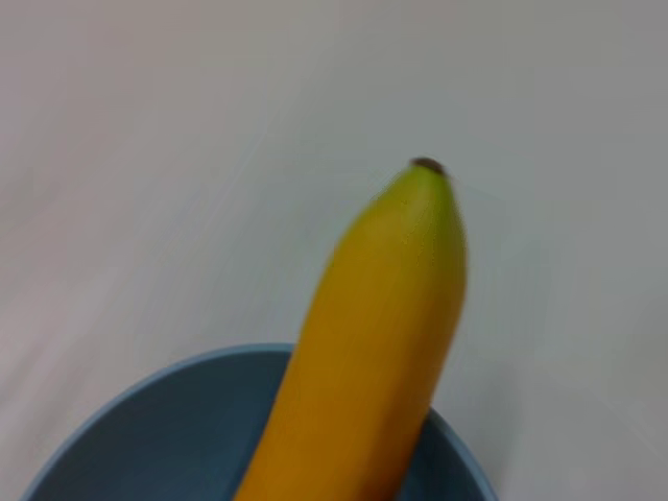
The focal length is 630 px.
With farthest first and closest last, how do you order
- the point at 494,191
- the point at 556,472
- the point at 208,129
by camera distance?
the point at 208,129 > the point at 494,191 > the point at 556,472

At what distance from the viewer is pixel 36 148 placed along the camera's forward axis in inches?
17.85

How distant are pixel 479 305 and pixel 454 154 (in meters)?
0.10

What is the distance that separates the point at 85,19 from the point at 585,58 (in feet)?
1.39

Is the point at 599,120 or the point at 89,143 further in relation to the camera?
the point at 89,143

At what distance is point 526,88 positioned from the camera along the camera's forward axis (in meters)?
0.36

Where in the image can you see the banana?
[365, 356]

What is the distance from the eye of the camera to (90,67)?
0.51 metres

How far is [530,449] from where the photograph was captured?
0.776 ft

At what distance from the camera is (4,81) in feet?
1.73

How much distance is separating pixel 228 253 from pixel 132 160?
0.12 meters

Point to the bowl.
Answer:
[158, 439]

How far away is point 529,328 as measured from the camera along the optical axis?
0.27 meters

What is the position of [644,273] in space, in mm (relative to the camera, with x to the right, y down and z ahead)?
(129, 9, 271)

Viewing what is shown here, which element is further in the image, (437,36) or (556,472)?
(437,36)

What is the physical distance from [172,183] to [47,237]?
0.268ft

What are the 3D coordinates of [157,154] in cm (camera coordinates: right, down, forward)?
(-12.0, -6.3, 41.3)

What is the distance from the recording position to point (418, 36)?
42.3cm

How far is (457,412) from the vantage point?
0.25 m
